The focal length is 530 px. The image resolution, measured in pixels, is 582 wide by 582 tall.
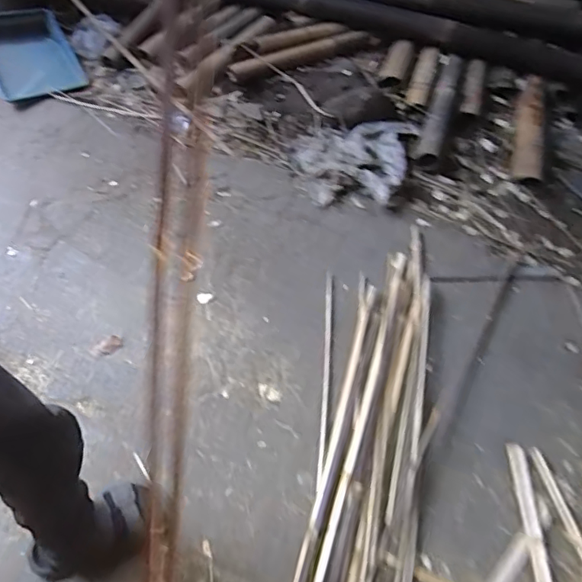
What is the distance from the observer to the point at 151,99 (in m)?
1.540

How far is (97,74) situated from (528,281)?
136.1 cm

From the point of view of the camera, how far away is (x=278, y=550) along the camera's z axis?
98.7cm

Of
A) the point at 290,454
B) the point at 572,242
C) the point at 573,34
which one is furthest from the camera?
the point at 573,34

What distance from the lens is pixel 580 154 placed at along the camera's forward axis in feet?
5.032

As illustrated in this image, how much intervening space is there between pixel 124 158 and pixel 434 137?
2.799 ft

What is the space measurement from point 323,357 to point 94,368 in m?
0.489

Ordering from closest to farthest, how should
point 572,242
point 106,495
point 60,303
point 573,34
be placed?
point 106,495 → point 60,303 → point 572,242 → point 573,34

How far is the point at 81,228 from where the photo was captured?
1.270m

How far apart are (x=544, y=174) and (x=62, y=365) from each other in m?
1.294

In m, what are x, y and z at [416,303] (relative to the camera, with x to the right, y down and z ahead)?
(0.272, 0.021, 1.210)

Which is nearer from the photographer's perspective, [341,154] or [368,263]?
[368,263]

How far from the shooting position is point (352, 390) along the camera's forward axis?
1.120 meters

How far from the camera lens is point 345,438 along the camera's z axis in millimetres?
1072

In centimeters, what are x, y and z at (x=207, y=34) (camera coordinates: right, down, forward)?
(-27.7, -85.2, 165.5)

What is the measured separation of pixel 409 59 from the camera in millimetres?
1640

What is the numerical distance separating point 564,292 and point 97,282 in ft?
3.532

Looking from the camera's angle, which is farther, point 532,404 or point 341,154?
point 341,154

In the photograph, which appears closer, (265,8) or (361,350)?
(361,350)

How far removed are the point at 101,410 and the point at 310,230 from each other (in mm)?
641

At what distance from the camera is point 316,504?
3.361 feet

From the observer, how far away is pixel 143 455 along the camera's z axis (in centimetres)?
104.0

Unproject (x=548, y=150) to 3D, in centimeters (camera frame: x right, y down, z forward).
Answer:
(69.1, -38.7, 148.2)
